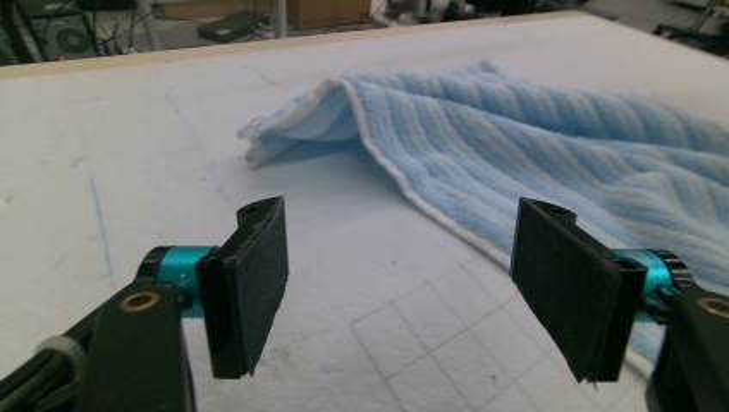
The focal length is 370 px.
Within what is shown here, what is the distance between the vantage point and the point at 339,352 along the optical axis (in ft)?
0.44

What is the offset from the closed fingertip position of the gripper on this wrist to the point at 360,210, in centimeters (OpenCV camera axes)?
(-1.2, -0.5, 7.7)

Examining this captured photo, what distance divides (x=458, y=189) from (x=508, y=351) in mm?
95

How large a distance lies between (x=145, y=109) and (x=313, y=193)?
135 millimetres

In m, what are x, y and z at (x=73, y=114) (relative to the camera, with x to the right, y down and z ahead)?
(-0.180, -0.057, 0.228)

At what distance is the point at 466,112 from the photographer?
0.23 metres

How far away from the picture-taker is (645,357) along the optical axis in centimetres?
13.4

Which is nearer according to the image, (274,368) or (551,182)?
(274,368)

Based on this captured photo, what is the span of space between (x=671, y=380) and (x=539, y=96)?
0.701 ft

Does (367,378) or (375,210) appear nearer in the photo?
(367,378)

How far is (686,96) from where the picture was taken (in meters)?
0.36

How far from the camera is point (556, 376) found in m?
0.14

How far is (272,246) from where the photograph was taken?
0.287ft

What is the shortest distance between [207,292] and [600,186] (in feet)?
0.77

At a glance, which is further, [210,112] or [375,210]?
[210,112]

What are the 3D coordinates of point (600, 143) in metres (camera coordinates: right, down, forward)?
(0.154, -0.041, 0.242)

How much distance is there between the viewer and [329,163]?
0.22 m

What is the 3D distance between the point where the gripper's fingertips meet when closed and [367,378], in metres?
0.06

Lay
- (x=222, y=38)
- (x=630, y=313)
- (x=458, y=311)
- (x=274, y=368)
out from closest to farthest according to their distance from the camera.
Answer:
(x=630, y=313), (x=274, y=368), (x=458, y=311), (x=222, y=38)

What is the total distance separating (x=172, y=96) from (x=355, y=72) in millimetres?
143

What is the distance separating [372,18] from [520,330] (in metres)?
2.57

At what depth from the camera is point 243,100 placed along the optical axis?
0.858ft

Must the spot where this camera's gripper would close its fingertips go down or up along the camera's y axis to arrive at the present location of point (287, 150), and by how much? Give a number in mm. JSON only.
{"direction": "up", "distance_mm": 41}

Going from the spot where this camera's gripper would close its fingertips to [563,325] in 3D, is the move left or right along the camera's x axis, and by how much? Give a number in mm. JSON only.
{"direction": "right", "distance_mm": 34}

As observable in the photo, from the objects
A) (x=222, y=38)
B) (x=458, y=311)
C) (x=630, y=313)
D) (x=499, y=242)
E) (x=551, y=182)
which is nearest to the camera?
(x=630, y=313)

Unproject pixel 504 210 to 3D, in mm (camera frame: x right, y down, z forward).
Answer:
(76, 2, 202)

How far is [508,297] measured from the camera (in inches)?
6.30
